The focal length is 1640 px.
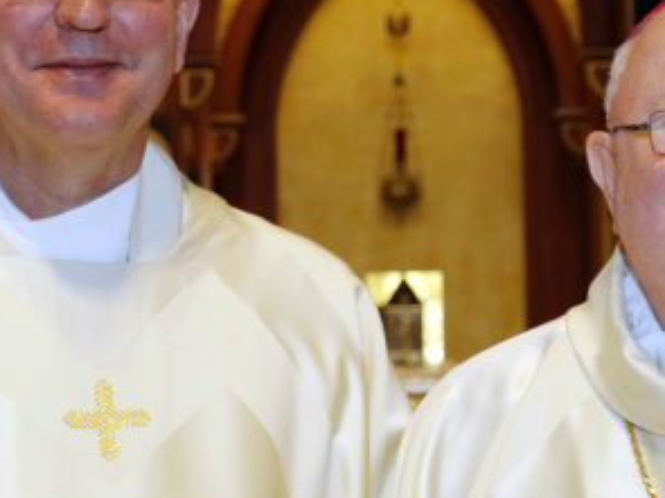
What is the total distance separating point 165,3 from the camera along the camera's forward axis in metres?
2.59

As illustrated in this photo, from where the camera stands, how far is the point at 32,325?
2.61m

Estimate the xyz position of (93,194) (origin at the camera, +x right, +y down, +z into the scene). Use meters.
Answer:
(-0.39, -0.09, 2.67)

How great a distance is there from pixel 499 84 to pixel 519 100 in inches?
7.2

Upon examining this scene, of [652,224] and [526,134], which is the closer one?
[652,224]

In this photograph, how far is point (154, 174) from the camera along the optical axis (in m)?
2.75

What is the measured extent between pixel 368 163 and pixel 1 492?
9.04 meters

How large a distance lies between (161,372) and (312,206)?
8.86m

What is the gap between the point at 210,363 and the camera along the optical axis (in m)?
2.66

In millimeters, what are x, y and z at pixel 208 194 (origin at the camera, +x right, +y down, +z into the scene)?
(-218, -95, 2893)

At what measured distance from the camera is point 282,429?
8.74 ft

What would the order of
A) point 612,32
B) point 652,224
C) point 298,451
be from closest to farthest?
point 652,224, point 298,451, point 612,32

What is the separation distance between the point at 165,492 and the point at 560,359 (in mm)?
642

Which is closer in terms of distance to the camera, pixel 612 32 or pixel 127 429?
pixel 127 429

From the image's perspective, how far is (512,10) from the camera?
37.3 feet

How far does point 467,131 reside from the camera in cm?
1148

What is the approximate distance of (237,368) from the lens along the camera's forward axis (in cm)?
266

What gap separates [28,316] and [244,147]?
8793 mm

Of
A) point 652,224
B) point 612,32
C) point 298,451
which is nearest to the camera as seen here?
point 652,224

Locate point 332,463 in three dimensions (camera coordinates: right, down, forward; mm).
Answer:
(0, 353, 2702)

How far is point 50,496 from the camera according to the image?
2506 millimetres

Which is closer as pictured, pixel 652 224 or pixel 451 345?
pixel 652 224

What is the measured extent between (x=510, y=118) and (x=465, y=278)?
3.83 feet
